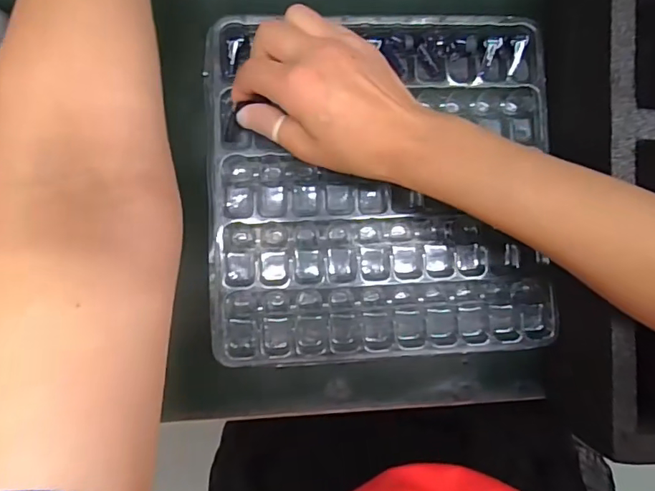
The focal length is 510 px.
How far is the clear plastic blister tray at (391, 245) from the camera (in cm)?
38.0
